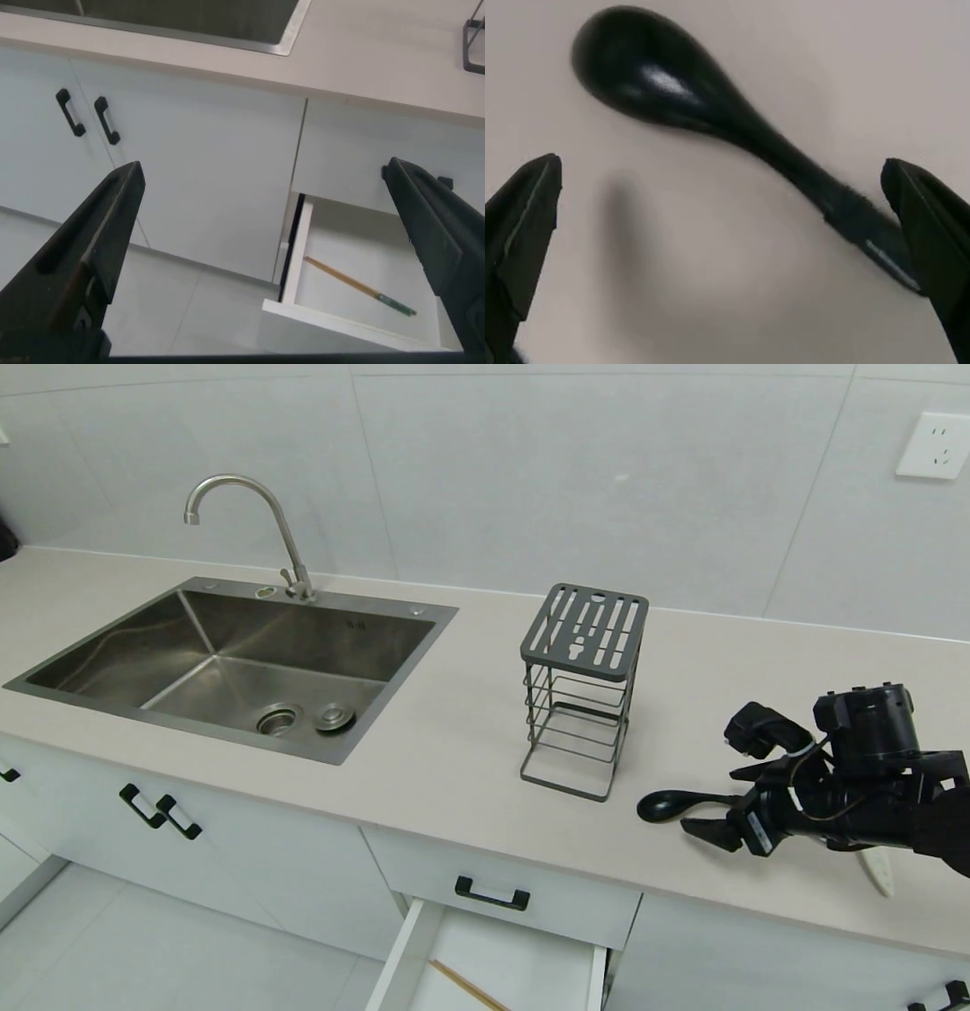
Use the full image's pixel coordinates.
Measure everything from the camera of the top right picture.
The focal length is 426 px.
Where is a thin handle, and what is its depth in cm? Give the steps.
Pixel: (801, 180)
Edges: (581, 28), (877, 207)
Apparent span = sqrt((877 - 581)^2 + (207 - 28)^2) = 346 px
Physical span: about 13.4 cm
Distance from the camera = focal length * physical span / apparent span = 426 * 13.4 / 346 = 16.5 cm
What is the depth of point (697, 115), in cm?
15.8
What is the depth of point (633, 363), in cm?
15.5
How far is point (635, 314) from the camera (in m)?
0.157
